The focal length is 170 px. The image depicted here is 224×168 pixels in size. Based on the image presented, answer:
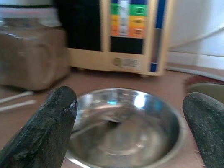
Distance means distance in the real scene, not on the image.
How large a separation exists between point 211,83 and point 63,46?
1.179ft

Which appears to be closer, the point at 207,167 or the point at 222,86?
the point at 207,167

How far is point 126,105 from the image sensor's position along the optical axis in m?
0.268

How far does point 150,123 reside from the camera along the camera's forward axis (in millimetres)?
245

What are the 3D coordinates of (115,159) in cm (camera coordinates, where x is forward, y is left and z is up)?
(19.7, -0.4, -8.9)

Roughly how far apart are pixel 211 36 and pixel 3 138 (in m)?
0.514

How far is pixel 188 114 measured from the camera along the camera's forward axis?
0.301 feet

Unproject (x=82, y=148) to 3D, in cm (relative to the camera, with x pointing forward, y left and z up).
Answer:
(20.1, 3.5, -7.8)

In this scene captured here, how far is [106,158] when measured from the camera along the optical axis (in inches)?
7.70

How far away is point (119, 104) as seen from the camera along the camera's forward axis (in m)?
0.270

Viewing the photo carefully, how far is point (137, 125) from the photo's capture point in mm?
245

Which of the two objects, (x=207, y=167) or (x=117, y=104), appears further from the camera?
(x=117, y=104)

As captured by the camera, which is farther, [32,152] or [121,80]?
[121,80]

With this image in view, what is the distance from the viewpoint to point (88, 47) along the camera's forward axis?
0.369m

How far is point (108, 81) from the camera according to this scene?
381mm

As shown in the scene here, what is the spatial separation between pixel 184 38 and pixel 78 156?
1.401 ft

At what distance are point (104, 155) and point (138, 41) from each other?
230mm

